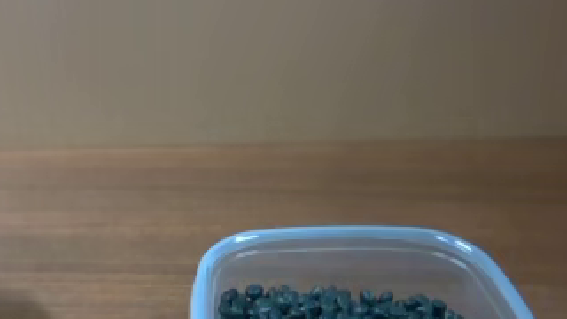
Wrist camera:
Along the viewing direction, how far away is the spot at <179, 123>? Maybe 618 millimeters.
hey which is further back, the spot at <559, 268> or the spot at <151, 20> Looks like the spot at <151, 20>.
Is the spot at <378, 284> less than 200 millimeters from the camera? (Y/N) N
